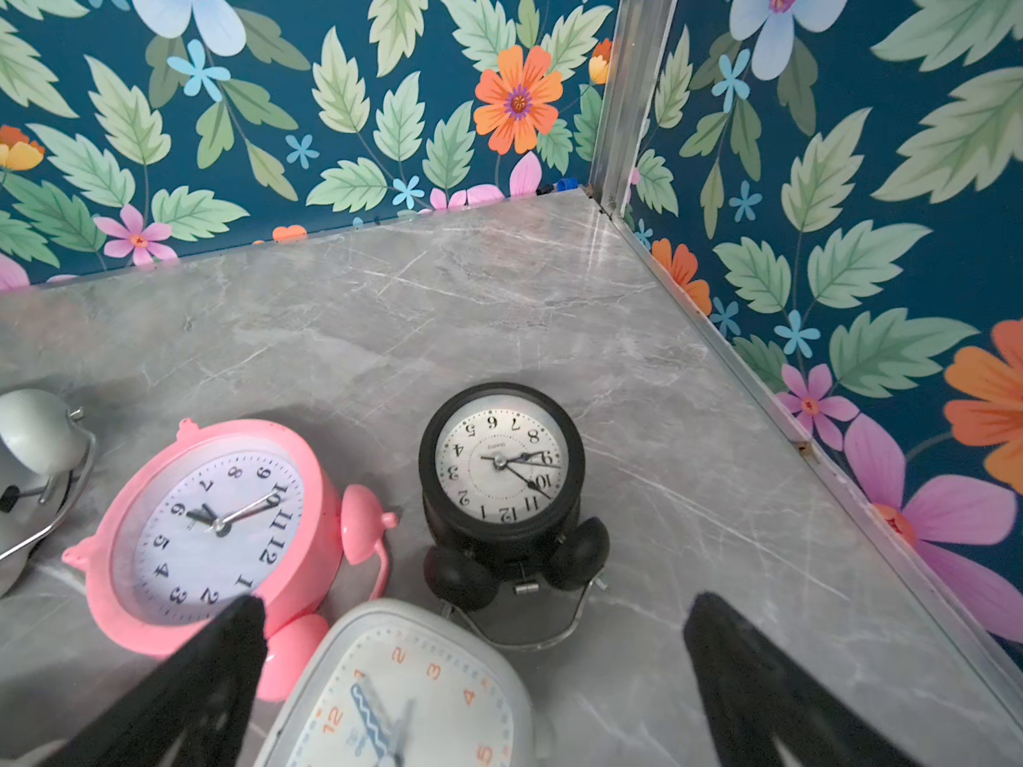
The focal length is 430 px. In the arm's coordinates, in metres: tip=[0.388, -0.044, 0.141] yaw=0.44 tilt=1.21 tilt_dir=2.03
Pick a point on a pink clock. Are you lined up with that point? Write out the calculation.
Pink clock: pixel (224, 525)
Spot straight below the gripper: (475, 685)
Error right in the picture ≈ -0.123 m
Error up in the picture ≈ 0.062 m
Picture right, in the arm's axes = (cos(yaw), sin(yaw)) = (cos(0.44), sin(0.44)) = (0.905, 0.426)
Picture up, in the arm's axes = (-sin(yaw), cos(yaw)) = (-0.426, 0.905)
Move = error right · picture right + error up · picture up = -0.123 · (0.905, 0.426) + 0.062 · (-0.426, 0.905) = (-0.138, 0.004) m
New position = tip + move = (0.388, -0.044) + (-0.138, 0.004) = (0.250, -0.040) m
Distance to move = √((-0.138)² + 0.004²) = 0.138 m
Lined up (within 0.02 m)? 0.138 ≥ 0.02, so no
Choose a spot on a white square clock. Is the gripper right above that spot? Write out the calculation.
White square clock: pixel (395, 690)
Spot straight below the gripper: (475, 685)
Error right in the picture ≈ -0.029 m
Error up in the picture ≈ -0.002 m
Picture right, in the arm's axes = (cos(yaw), sin(yaw)) = (cos(0.44), sin(0.44)) = (0.905, 0.426)
Picture up, in the arm's axes = (-sin(yaw), cos(yaw)) = (-0.426, 0.905)
Move = error right · picture right + error up · picture up = -0.029 · (0.905, 0.426) + (-0.002) · (-0.426, 0.905) = (-0.025, -0.014) m
New position = tip + move = (0.388, -0.044) + (-0.025, -0.014) = (0.363, -0.058) m
Distance to move = √((-0.025)² + (-0.014)²) = 0.029 m
Lined up (within 0.02 m)? 0.029 ≥ 0.02, so no
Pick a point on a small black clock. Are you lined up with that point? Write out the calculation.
Small black clock: pixel (502, 464)
Spot straight below the gripper: (475, 685)
Error right in the picture ≈ 0.015 m
Error up in the picture ≈ 0.087 m
Picture right, in the arm's axes = (cos(yaw), sin(yaw)) = (cos(0.44), sin(0.44)) = (0.905, 0.426)
Picture up, in the arm's axes = (-sin(yaw), cos(yaw)) = (-0.426, 0.905)
Move = error right · picture right + error up · picture up = 0.015 · (0.905, 0.426) + 0.087 · (-0.426, 0.905) = (-0.023, 0.085) m
New position = tip + move = (0.388, -0.044) + (-0.023, 0.085) = (0.365, 0.041) m
Distance to move = √((-0.023)² + 0.085²) = 0.088 m
Lined up (within 0.02 m)? 0.088 ≥ 0.02, so no
